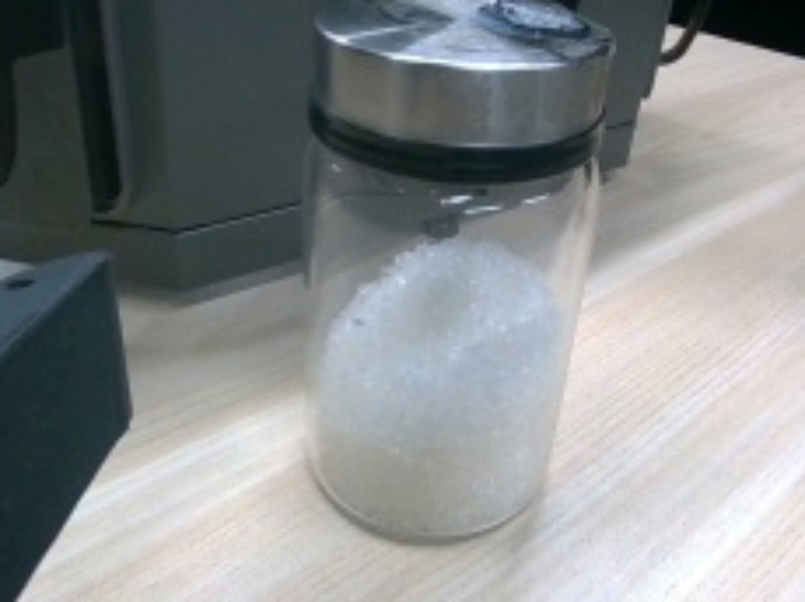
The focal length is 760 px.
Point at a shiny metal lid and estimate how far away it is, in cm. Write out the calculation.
Location: (456, 68)
Edge pixels: (324, 59), (607, 81)
Span in the image = √((607 − 324)² + (81 − 59)²) = 284 px
True span ≈ 4.9 cm
Distance = focal length × true span ÷ span in the image = 760 × 4.9 ÷ 284 = 13.1 cm
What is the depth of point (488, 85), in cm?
12.1
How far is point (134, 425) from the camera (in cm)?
18.9
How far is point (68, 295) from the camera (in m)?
0.080
